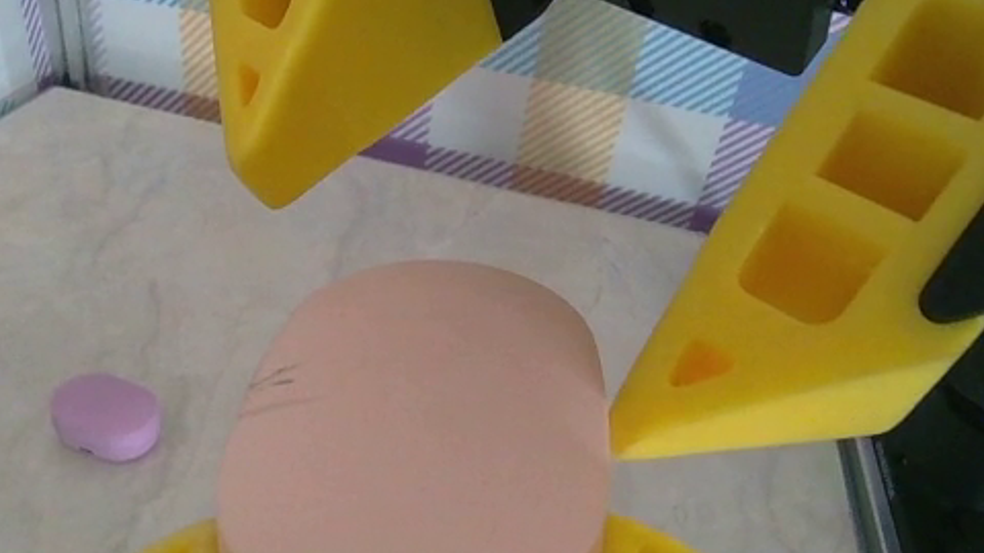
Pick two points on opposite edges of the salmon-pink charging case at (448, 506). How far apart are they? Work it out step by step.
Actual size ≈ 3.5 cm
Edges: (218, 506), (605, 506)
Size in pixels = 605 - 218 = 387 px
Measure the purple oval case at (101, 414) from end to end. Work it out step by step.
Actual size ≈ 6.0 cm
Edges: (52, 398), (159, 434)
Size in pixels = √((159 - 52)² + (434 - 398)²) = 113 px
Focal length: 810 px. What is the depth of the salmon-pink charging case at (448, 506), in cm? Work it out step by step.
Depth = focal length · actual size / size in pixels = 810 · 3.5 / 387 = 7.3 cm
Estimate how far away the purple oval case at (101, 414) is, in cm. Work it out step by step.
Depth = focal length · actual size / size in pixels = 810 · 6.0 / 113 = 43.0 cm
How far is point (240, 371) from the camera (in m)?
0.50
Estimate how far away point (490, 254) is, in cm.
62.8
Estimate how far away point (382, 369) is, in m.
0.09
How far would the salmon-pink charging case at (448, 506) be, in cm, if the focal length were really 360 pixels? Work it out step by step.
Depth = focal length · actual size / size in pixels = 360 · 3.5 / 387 = 3.3 cm
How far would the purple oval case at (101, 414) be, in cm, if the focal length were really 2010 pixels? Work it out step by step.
Depth = focal length · actual size / size in pixels = 2010 · 6.0 / 113 = 106.7 cm
